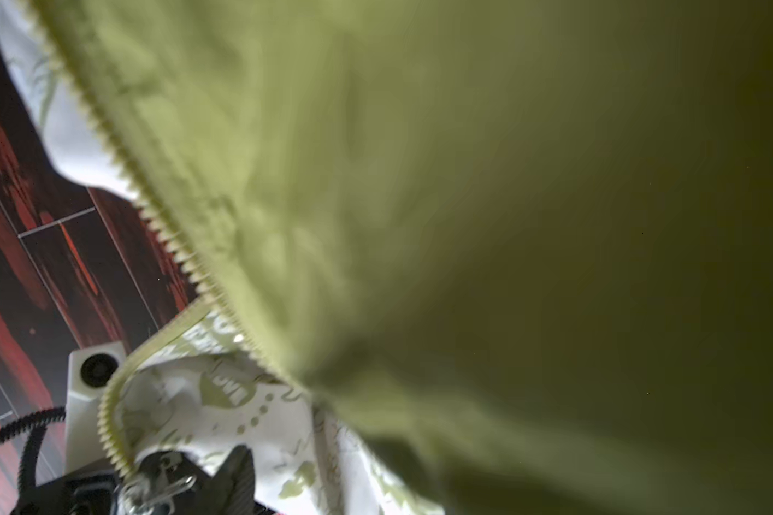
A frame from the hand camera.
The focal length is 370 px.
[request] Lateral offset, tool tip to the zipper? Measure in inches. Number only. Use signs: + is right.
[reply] -1.6
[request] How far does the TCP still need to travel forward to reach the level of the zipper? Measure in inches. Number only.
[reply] 0.6
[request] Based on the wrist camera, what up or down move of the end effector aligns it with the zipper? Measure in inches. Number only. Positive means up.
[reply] 2.3
